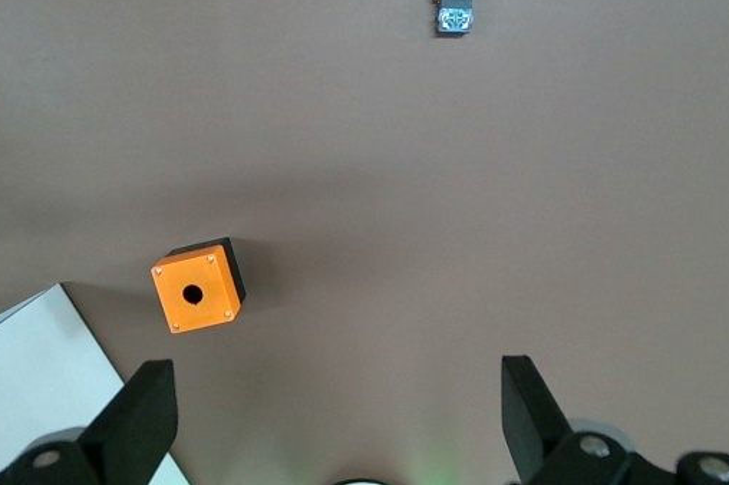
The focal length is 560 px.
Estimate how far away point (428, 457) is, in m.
0.697
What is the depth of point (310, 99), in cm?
62.0
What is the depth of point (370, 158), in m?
0.632
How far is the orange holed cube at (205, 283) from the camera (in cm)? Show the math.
Real span ≈ 8.5 cm
Edge pixels: (160, 297), (238, 274)
Apparent span = sqrt((238 - 160)^2 + (297 - 274)^2) = 81 px
Depth = focal length * real span / apparent span = 560 * 8.5 / 81 = 58.8 cm
